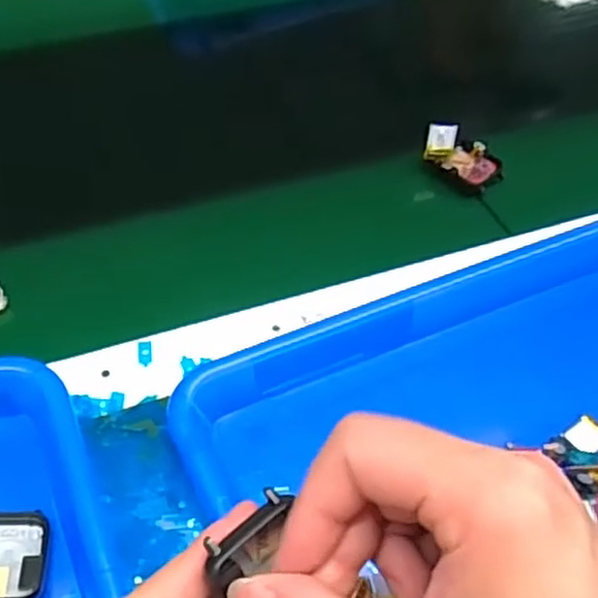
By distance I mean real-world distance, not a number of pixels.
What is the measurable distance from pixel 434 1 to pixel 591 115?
0.318 m

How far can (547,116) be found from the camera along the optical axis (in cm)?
126.7

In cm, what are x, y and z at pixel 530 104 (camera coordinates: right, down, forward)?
(38.5, -31.8, 127.2)

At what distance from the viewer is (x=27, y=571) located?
11.81 inches

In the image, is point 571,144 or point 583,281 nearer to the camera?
point 583,281

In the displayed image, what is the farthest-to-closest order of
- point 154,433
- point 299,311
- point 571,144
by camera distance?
point 571,144
point 299,311
point 154,433

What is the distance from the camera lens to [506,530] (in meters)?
0.160

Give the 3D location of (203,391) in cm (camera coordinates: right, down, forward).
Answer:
(-4.7, 4.6, 34.6)

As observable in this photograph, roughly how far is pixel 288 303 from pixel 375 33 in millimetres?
1012

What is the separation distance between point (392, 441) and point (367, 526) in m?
0.035

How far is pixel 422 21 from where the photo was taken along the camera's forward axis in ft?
4.209

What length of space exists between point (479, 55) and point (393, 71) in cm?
14.8

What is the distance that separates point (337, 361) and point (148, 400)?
102 millimetres

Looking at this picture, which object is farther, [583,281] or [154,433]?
[583,281]

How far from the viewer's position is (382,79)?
52.69 inches

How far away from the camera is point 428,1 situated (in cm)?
126.7

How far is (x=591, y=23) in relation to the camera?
1.184 m

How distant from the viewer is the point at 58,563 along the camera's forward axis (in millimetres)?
302

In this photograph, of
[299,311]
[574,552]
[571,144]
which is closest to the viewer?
[574,552]

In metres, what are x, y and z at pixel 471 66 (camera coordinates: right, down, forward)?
(0.288, -0.384, 1.285)

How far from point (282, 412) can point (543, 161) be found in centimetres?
105.5

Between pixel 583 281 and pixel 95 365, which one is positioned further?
pixel 583 281

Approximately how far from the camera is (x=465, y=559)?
0.538 ft
